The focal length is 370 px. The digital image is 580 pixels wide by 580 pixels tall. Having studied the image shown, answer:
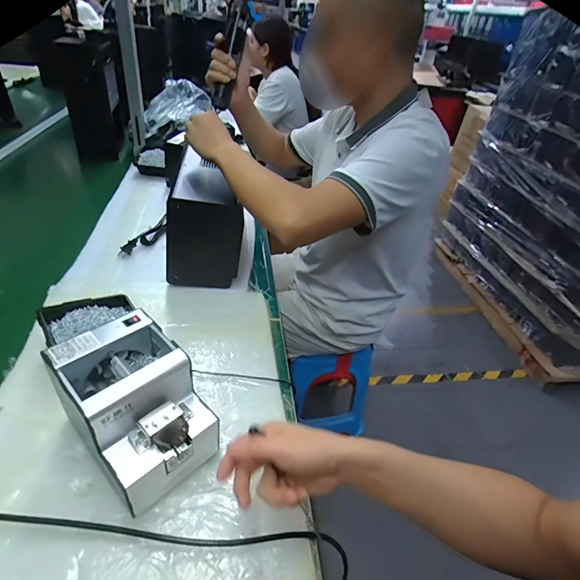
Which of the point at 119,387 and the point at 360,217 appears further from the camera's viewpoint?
the point at 360,217

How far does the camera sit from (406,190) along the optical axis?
2.227 feet

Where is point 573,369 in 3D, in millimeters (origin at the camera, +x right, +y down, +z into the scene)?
(1253, 351, 1637)

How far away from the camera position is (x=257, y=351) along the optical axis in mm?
667

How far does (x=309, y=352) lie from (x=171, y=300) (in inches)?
18.30

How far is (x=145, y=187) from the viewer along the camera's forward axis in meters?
1.18

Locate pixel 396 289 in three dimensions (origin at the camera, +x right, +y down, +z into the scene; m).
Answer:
(0.268, -0.002, 0.926)

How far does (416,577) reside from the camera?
0.65m

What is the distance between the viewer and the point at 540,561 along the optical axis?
0.35m

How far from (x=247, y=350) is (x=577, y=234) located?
1.47 metres

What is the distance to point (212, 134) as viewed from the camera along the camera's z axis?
2.366 feet

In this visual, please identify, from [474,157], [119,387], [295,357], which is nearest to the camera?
[119,387]

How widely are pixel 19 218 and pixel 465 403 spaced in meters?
2.63

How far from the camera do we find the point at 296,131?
106.3cm

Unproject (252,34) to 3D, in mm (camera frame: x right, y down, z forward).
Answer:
(-196, -1317, 1910)

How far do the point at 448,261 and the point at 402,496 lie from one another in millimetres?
2229

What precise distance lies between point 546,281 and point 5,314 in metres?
1.91

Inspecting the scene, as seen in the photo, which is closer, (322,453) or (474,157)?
(322,453)

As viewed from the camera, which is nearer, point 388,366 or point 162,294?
point 162,294

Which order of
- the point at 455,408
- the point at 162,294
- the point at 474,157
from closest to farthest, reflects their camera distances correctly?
1. the point at 162,294
2. the point at 455,408
3. the point at 474,157

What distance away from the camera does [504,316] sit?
1840mm

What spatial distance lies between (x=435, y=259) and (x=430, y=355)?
0.90 m

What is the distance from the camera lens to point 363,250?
84.6cm
